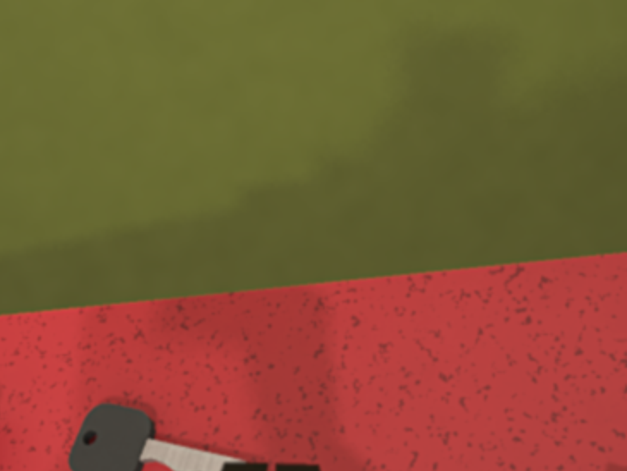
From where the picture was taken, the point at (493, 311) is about 19.3 cm away.
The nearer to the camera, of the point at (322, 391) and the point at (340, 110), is the point at (322, 391).
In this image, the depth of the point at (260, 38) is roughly 49.2 cm.
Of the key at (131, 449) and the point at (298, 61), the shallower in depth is the key at (131, 449).
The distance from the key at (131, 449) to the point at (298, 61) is 36.3 cm.
